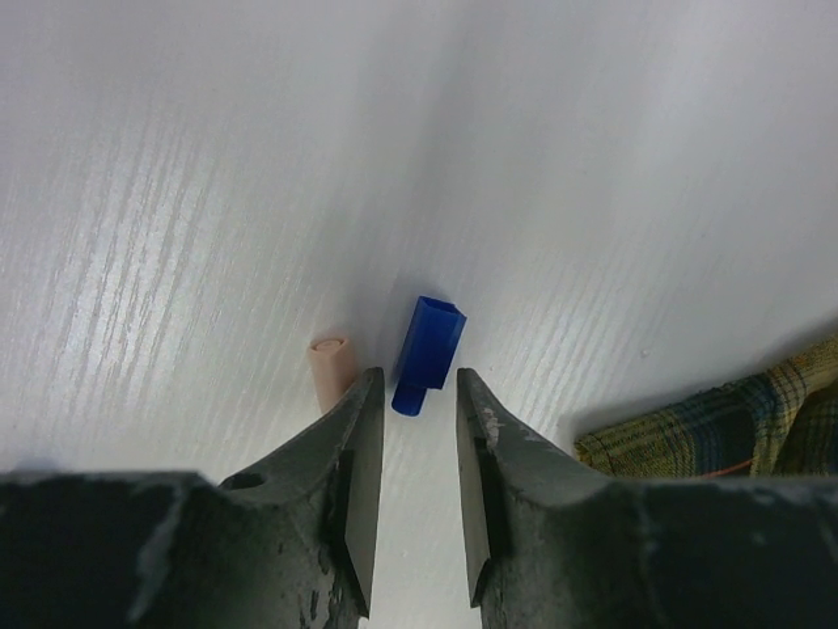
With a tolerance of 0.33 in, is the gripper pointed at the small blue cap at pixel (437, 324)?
no
